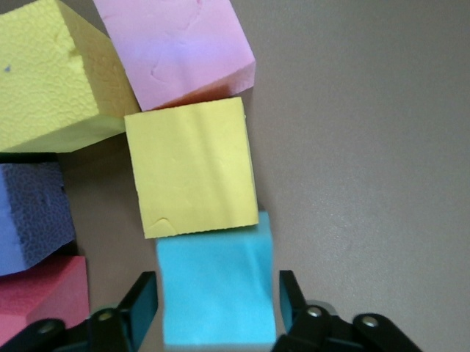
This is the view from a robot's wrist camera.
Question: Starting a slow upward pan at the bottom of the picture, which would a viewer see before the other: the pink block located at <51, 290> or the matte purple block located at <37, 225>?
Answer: The pink block

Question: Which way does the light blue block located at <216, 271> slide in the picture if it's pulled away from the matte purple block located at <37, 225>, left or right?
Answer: Right

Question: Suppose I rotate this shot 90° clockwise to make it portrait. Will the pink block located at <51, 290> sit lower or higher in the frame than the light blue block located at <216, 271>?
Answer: Higher

